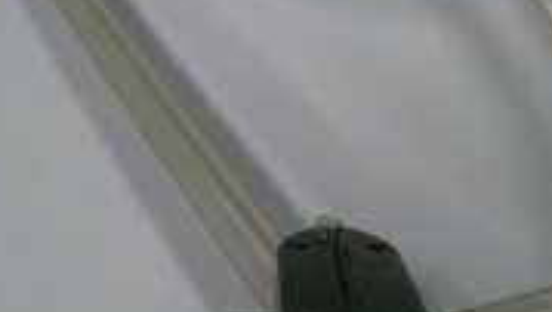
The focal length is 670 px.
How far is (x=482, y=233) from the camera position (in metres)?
0.128

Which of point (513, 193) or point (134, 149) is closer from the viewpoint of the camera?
point (513, 193)

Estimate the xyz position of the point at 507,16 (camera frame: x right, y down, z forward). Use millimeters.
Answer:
(53, -31, 158)

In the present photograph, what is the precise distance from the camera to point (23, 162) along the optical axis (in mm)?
170

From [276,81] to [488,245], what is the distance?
6.6 centimetres

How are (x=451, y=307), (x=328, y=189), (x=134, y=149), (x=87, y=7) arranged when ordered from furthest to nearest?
(x=87, y=7), (x=134, y=149), (x=328, y=189), (x=451, y=307)

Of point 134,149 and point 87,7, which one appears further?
point 87,7

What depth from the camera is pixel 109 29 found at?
7.13 inches

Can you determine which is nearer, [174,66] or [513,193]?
[513,193]

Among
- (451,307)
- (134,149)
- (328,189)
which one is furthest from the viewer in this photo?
(134,149)

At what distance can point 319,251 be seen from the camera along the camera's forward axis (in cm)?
11.0

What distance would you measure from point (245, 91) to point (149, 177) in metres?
0.031

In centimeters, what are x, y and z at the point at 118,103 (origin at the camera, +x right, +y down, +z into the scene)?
(-4.0, -1.3, 17.2)

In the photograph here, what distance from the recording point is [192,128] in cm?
16.2

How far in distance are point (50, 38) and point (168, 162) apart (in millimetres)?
58

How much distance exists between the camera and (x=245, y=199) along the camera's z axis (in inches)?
5.70

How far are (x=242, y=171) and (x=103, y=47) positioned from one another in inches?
2.21

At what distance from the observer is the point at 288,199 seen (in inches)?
5.65

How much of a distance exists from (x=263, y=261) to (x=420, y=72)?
0.191ft

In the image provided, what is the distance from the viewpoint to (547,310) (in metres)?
0.104

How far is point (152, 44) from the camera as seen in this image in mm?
178

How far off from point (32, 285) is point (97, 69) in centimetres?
6.0

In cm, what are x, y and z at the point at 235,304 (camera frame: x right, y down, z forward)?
(-0.8, 3.0, 13.2)
